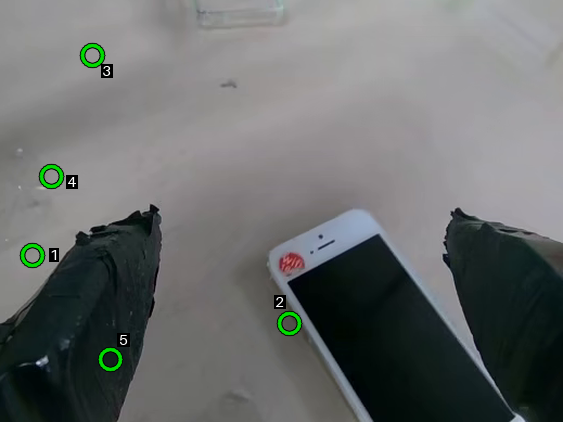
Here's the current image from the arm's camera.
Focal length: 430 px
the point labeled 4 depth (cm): 19
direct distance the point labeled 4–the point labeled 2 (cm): 13
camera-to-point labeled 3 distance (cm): 23
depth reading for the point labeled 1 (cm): 17
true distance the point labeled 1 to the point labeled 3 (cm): 12
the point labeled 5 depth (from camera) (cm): 7
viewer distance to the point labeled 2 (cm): 18
